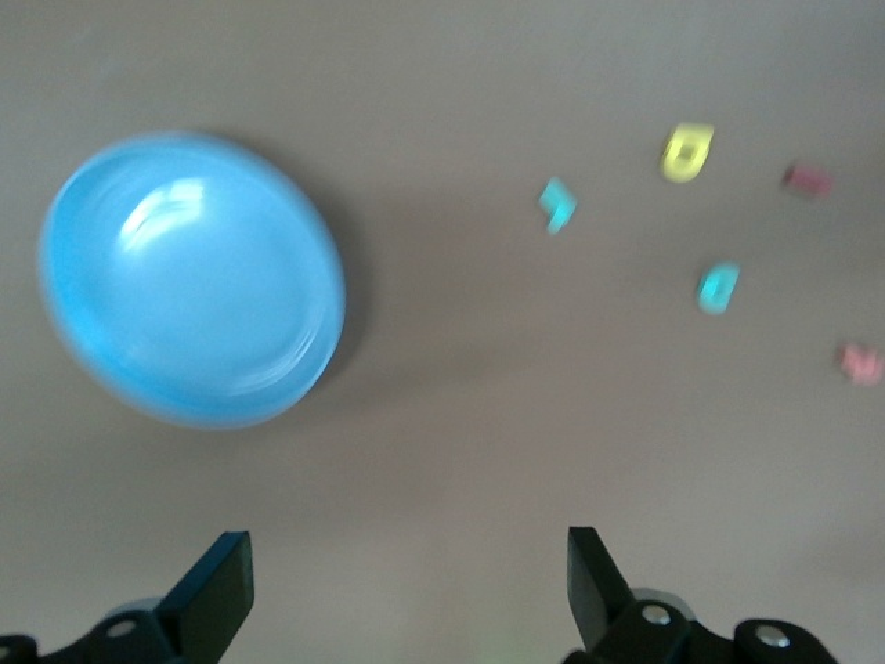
Distance between end-effector fingertips and the blue plate seen at (191, 275)?
=> 29.0 centimeters
